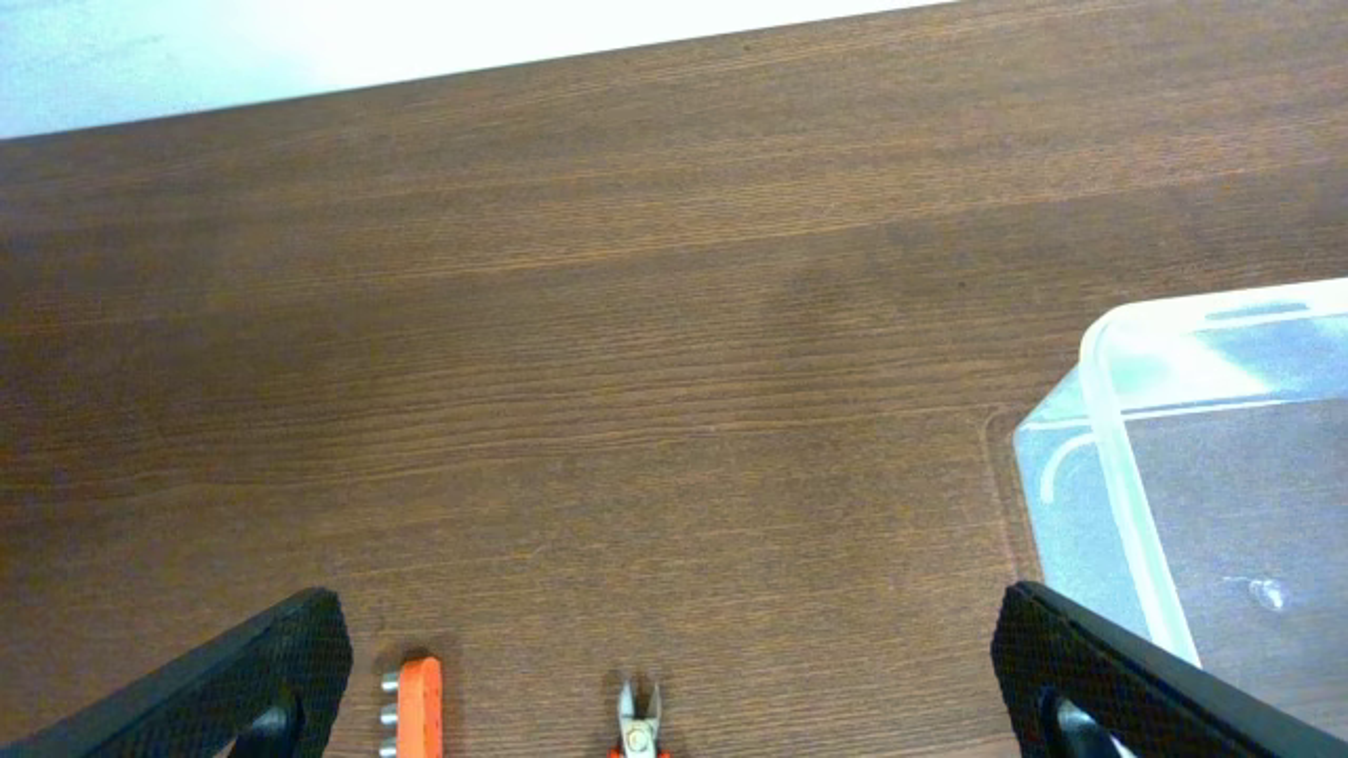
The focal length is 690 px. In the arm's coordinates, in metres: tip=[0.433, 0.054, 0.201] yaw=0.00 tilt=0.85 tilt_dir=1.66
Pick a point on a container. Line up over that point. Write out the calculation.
Container: pixel (1182, 445)
Going straight down, the gripper lands at: (725, 650)
Gap right in the picture: about 0.203 m
Gap up in the picture: about 0.083 m
Picture right, in the arm's axes = (cos(yaw), sin(yaw)) = (cos(0.00), sin(0.00)) = (1.000, 0.000)
Picture up, in the arm's axes = (-sin(yaw), cos(yaw)) = (0.000, 1.000)
Move = gap right * picture right + gap up * picture up = 0.203 * (1.000, 0.000) + 0.083 * (0.000, 1.000) = (0.203, 0.083) m
Goal = tip + move = (0.433, 0.054) + (0.203, 0.083) = (0.636, 0.137) m
Distance to move = sqrt(0.203^2 + 0.083^2) = 0.219 m
Lined up already (within 0.02 m)? 0.219 >= 0.02, so no
